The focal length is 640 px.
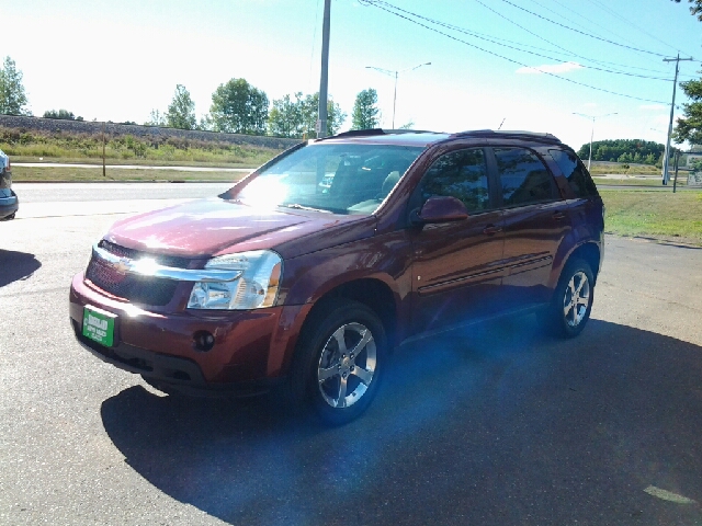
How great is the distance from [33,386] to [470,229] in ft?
10.4

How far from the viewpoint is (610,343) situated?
5969 millimetres

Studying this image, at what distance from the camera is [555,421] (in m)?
4.15

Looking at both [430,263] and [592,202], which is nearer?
[430,263]

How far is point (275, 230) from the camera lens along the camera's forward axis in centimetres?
380

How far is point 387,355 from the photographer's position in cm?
423

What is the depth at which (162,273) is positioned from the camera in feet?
11.5

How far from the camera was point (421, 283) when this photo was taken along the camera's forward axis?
4.34 metres

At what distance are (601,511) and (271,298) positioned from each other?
1.97m

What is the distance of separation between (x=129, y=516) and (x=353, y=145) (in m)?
3.22

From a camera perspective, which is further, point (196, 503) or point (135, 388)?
point (135, 388)

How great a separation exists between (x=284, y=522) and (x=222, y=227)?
1.78 meters

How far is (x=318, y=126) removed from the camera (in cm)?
1680

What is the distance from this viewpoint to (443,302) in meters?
4.54

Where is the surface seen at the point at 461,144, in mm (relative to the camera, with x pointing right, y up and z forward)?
(840, 907, 4867)

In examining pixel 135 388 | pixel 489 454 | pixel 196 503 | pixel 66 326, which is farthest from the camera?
pixel 66 326

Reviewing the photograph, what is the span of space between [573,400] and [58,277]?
224 inches

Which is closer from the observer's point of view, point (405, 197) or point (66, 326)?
point (405, 197)

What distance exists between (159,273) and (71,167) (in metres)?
33.9

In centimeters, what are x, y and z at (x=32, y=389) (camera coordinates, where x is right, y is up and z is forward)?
(-207, -82, 415)

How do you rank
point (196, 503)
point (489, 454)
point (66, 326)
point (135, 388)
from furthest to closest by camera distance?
point (66, 326) → point (135, 388) → point (489, 454) → point (196, 503)

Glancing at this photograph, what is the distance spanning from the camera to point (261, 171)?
5473 mm

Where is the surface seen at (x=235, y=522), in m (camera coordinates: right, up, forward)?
(-0.52, -1.17, 2.88)
